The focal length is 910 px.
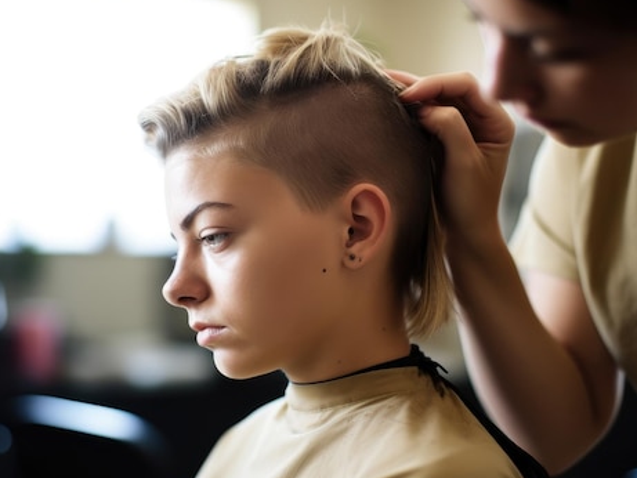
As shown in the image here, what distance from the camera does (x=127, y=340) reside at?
3969 millimetres

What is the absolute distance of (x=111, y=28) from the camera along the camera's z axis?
4.07m

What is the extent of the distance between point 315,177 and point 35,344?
282cm

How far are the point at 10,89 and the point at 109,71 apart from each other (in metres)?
0.45

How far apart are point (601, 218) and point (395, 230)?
0.85 feet

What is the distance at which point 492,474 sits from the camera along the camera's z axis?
2.83 feet

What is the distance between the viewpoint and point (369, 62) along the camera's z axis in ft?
3.48

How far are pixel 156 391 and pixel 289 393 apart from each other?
233cm

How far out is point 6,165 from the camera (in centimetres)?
383

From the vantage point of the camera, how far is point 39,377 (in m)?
3.34

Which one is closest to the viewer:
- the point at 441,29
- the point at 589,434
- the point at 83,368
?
the point at 589,434

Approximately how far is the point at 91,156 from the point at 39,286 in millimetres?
621

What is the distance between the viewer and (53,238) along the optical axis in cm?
396

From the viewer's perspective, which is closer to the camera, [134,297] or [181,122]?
[181,122]

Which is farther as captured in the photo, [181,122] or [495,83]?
[181,122]

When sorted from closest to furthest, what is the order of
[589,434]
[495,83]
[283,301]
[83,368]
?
1. [495,83]
2. [283,301]
3. [589,434]
4. [83,368]

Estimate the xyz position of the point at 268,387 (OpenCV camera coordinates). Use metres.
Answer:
(-0.19, 0.58, 3.52)

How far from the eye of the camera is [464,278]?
1.08 m

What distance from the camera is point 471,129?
1.07 m

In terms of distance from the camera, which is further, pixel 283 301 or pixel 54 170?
pixel 54 170

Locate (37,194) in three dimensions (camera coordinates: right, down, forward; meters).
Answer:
(-1.21, -0.19, 3.89)

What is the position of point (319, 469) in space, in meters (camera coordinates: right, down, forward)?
(0.00, 0.25, 0.98)

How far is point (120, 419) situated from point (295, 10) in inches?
107
